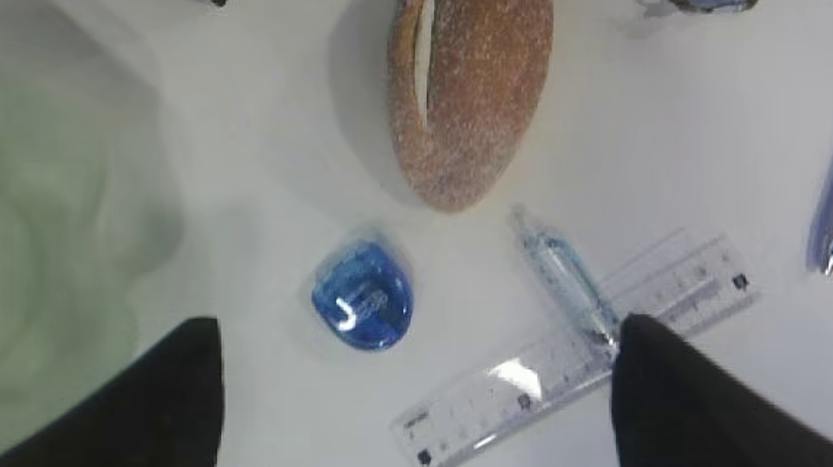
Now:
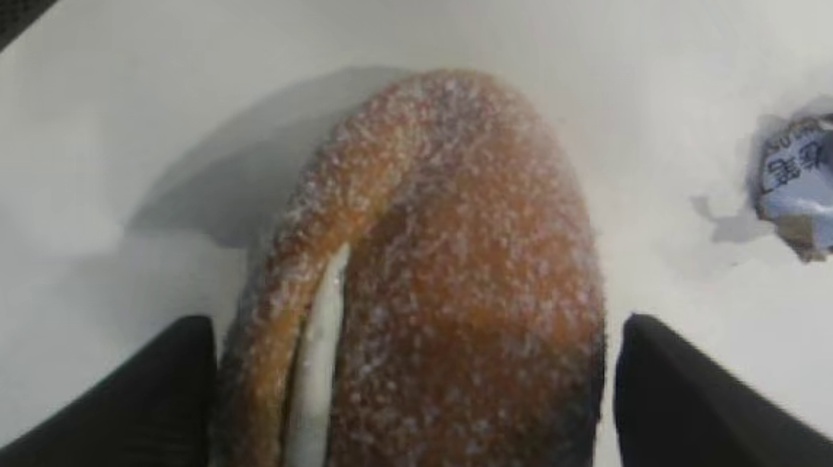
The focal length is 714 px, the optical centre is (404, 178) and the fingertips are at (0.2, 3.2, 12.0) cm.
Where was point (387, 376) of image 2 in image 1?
[452, 23]
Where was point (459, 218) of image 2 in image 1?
out of view
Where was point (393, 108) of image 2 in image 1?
out of view
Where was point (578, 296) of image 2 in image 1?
out of view
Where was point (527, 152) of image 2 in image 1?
out of view
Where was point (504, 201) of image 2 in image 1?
out of view
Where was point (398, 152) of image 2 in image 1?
out of view
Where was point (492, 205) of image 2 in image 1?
out of view
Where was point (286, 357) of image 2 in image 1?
[413, 22]
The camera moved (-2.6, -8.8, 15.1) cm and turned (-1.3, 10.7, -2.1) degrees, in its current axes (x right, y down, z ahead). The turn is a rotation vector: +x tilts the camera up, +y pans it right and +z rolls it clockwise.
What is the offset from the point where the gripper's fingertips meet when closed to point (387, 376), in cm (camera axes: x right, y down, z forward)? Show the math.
Same point in image 1: (452, 23)
Lens distortion: small
With the camera's turn undone = (452, 23) rotated by (1.3, -10.7, 2.1) degrees = (324, 5)
Parallax in y = 5 - 376 = -371 px
Pixels from centre = 5 - 178 = -173 px
Depth = (focal length · move down - pixels from centre · move ahead) / parallax = (714 · (-8.8) - (-173) · 15.1) / (-371) = (-6283.2 - (-2612.3)) / (-371) = -3670.9 / (-371) = 9.9 cm
Right of the camera = (x - centre x) · depth / focal length = (387 - 404) · 9.9 / 714 = -0.2 cm
Down from the camera = (y - centre y) · depth / focal length = (376 - 178) · 9.9 / 714 = 2.7 cm
Offset = (right, down, depth) - fingertips = (-0.2, 2.7, 9.9) - (0.2, 3.2, 12.0) = (-0.4, -0.5, -2.1) cm
Would the fingertips close on that exact spot? maybe
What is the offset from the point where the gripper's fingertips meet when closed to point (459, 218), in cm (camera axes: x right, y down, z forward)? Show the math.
Same point in image 1: out of view, so can't triangulate
Estimated depth ≈ 10.5 cm
Right of the camera = (x - centre x) · depth / focal length = (459 - 404) · 10.5 / 714 = 0.8 cm
Down from the camera = (y - centre y) · depth / focal length = (218 - 178) · 10.5 / 714 = 0.6 cm
Offset = (right, down, depth) - fingertips = (0.8, 0.6, 10.5) - (0.2, 3.2, 12.0) = (0.6, -2.6, -1.5) cm
Would the fingertips close on that exact spot? no
